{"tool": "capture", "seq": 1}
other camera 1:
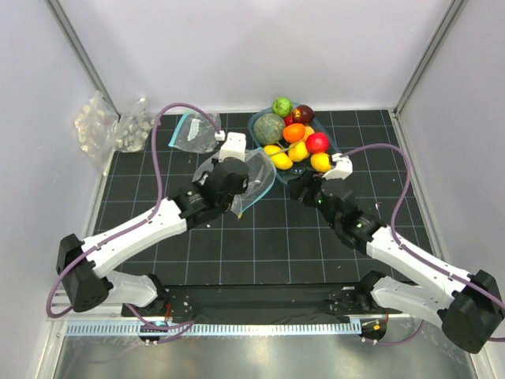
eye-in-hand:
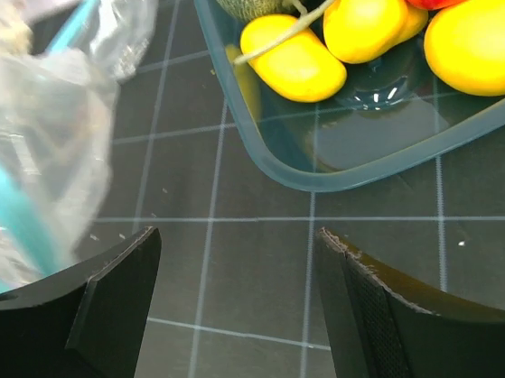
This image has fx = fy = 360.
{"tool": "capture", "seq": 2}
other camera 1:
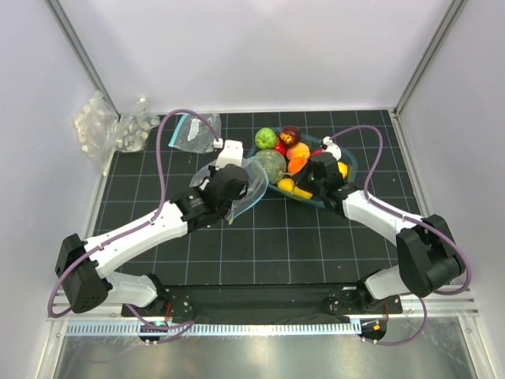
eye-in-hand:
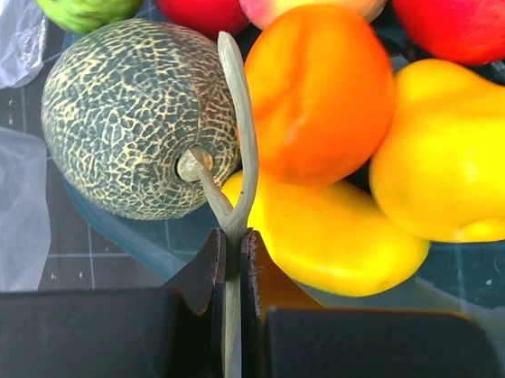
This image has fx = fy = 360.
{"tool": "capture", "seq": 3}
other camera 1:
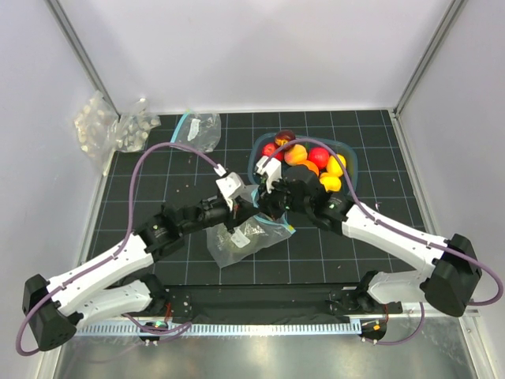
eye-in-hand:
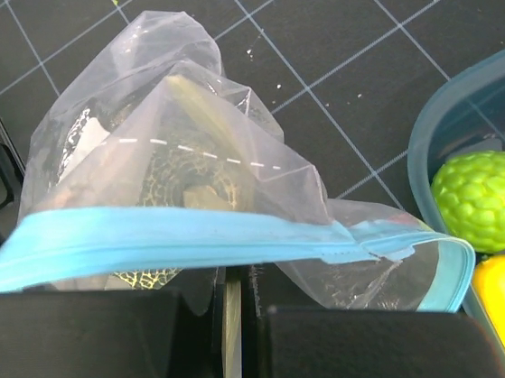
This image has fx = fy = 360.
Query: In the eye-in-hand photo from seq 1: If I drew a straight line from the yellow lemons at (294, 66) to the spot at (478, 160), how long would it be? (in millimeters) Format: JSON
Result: {"answer_mm": 170}
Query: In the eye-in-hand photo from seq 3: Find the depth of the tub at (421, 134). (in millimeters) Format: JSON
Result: {"answer_mm": 248}
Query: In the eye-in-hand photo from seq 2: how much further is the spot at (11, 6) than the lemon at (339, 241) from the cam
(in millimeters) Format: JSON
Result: {"answer_mm": 214}
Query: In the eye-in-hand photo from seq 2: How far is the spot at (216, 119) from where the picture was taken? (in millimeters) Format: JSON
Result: {"answer_mm": 178}
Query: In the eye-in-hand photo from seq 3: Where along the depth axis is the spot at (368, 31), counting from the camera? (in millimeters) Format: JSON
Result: {"answer_mm": 349}
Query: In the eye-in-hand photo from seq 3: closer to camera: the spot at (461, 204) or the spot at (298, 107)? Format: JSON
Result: {"answer": "spot at (461, 204)"}
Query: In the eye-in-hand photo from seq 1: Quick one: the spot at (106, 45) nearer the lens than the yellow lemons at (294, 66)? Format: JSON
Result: {"answer": false}
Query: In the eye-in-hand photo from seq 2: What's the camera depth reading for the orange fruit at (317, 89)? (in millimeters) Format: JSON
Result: {"answer_mm": 141}
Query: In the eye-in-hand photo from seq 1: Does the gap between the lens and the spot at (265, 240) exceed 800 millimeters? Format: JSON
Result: {"answer": false}
